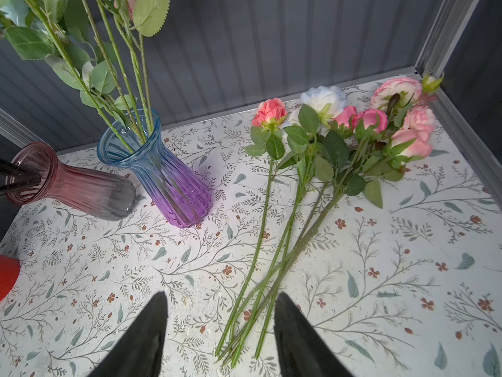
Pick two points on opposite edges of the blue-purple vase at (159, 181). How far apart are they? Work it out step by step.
Actual span ≈ 20.9 cm
Edge pixels: (121, 126), (191, 226)
Span in the image = √((191 - 121)² + (226 - 126)²) = 122 px
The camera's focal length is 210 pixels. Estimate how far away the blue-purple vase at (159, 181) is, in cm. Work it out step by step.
Depth = focal length · actual span / span in the image = 210 · 20.9 / 122 = 36.0 cm
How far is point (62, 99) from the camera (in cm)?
63.8
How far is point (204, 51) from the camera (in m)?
0.505
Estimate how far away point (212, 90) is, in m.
0.588
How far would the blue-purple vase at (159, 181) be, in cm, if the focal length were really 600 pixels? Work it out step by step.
Depth = focal length · actual span / span in the image = 600 · 20.9 / 122 = 102.8 cm
